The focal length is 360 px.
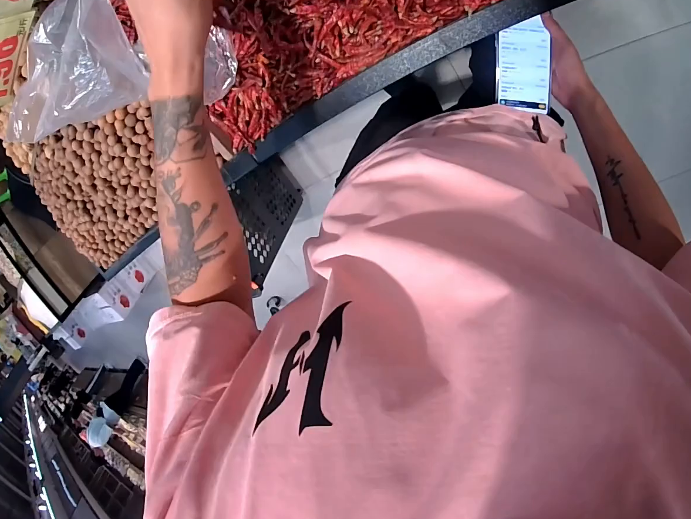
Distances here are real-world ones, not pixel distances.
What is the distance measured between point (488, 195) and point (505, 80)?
26.7 cm

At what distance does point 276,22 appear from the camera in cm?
32.1

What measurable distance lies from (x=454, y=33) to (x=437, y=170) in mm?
166

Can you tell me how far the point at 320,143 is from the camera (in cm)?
152.3

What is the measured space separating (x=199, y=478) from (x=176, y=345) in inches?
4.79

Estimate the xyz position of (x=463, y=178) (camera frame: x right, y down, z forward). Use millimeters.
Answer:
(95, -65, 275)

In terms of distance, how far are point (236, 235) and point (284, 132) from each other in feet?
0.671

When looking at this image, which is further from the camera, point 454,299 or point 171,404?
point 171,404

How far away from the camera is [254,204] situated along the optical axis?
1.308m

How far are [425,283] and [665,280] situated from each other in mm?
160

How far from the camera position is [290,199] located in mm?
1482

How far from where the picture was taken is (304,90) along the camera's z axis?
0.417m

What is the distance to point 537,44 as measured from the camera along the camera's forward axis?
359 millimetres

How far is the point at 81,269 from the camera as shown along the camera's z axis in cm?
204.7

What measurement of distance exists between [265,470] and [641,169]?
43.9cm

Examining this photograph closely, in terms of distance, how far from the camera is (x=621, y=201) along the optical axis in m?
0.306

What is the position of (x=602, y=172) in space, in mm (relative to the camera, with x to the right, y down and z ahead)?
(299, -95, 331)

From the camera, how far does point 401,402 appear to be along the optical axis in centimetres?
16.8

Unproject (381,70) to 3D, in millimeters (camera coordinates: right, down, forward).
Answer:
(39, -213, 367)
